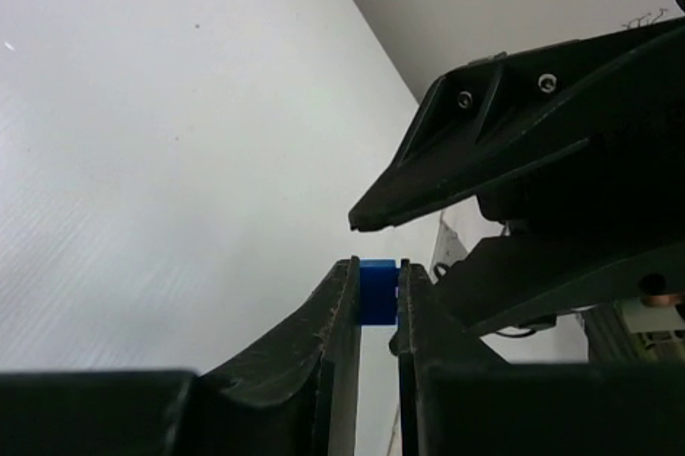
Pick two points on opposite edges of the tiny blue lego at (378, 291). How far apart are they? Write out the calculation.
Actual size ≈ 1.7 cm
Edge pixels: (378, 326), (379, 260)
Size in pixels = sqrt((379 - 378)^2 + (326 - 260)^2) = 66 px
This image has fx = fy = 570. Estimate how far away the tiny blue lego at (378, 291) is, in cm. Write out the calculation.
Distance from the camera = focal length * actual size / size in pixels = 570 * 1.7 / 66 = 14.7 cm
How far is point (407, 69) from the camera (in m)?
0.84
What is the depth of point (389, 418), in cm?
56.8
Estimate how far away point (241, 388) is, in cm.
7.0
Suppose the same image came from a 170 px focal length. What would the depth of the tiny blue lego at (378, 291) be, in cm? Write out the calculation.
Distance from the camera = focal length * actual size / size in pixels = 170 * 1.7 / 66 = 4.4 cm
